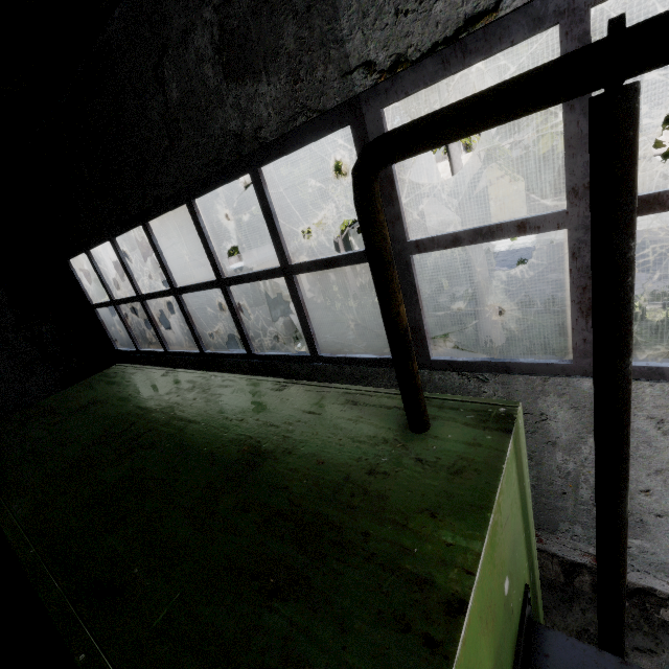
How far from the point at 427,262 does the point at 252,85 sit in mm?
17131

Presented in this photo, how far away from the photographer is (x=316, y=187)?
13.9 metres

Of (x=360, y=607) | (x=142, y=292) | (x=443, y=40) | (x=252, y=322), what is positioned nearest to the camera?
(x=360, y=607)

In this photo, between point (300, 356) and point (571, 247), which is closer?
point (571, 247)

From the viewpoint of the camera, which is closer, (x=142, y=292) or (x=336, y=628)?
(x=336, y=628)

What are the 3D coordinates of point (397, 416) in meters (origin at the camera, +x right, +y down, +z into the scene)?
(0.41, 0.54, 2.19)

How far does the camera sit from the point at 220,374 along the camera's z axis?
150 inches

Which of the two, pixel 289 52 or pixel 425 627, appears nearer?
pixel 425 627

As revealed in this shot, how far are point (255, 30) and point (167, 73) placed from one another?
1335mm

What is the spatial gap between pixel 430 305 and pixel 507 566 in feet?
40.0

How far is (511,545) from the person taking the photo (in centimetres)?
170

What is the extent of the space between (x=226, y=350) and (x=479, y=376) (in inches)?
158

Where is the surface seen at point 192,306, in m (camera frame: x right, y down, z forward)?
(-5.52, -1.08, 13.03)

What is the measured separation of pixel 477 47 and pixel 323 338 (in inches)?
338

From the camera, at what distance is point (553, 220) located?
2.33 metres

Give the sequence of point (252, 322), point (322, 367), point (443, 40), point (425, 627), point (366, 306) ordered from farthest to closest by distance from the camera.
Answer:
1. point (366, 306)
2. point (252, 322)
3. point (322, 367)
4. point (443, 40)
5. point (425, 627)

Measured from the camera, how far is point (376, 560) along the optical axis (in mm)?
1357

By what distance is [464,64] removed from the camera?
222cm

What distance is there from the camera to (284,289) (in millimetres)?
14367

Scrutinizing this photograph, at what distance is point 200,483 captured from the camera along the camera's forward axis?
2.12 meters

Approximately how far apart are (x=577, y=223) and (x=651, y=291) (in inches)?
396

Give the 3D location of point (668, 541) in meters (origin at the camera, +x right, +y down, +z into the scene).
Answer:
(2.81, 1.75, 2.82)

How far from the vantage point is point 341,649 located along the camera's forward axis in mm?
1117
